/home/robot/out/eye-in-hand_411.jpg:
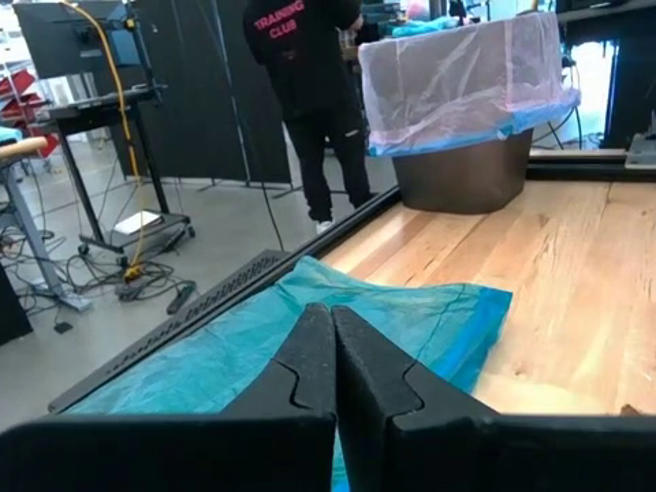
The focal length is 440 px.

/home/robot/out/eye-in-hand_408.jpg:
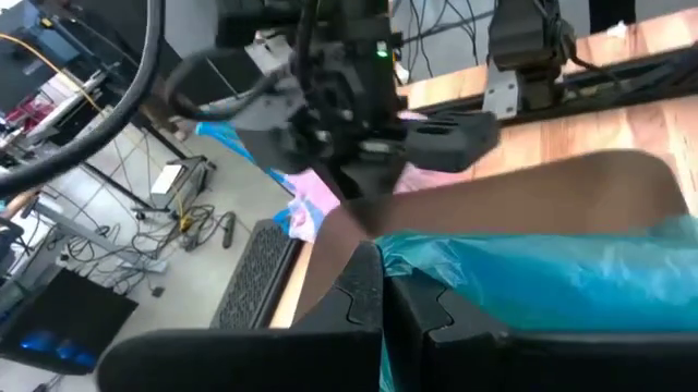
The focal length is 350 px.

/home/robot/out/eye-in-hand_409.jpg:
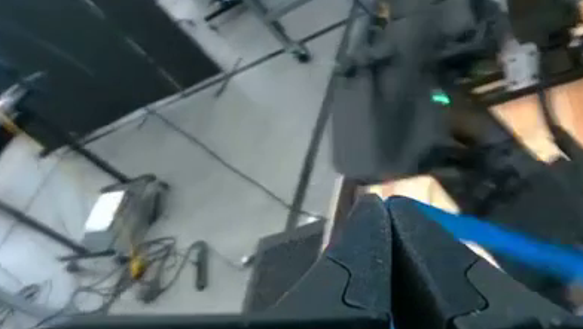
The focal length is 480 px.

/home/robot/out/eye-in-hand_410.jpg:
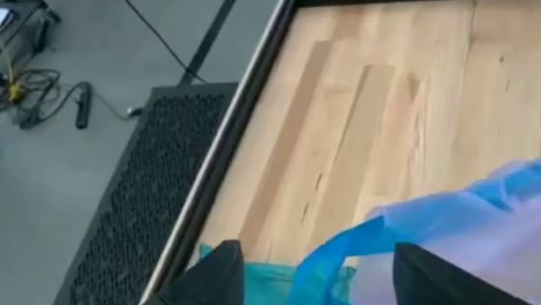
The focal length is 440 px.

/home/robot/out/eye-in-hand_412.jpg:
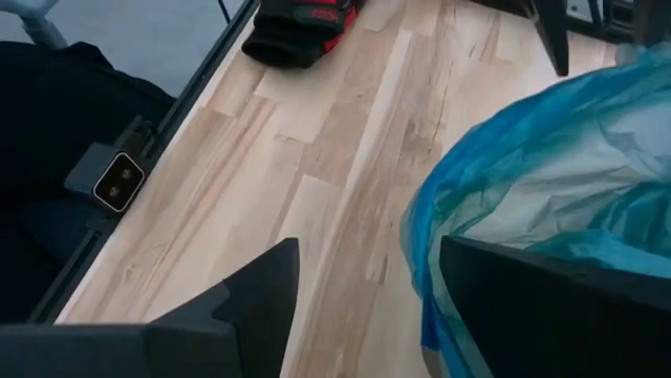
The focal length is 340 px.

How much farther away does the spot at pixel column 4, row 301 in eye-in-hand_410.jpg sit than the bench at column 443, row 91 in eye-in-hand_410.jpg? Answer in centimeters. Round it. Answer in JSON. {"result_cm": 113}
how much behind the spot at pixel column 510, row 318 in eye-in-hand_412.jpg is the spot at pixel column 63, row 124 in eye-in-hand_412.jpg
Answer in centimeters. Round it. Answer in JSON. {"result_cm": 39}
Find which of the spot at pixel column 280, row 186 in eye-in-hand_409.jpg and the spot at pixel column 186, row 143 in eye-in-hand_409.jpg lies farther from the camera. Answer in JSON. {"result": "spot at pixel column 186, row 143 in eye-in-hand_409.jpg"}
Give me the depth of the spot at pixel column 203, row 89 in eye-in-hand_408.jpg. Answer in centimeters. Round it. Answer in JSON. {"result_cm": 353}
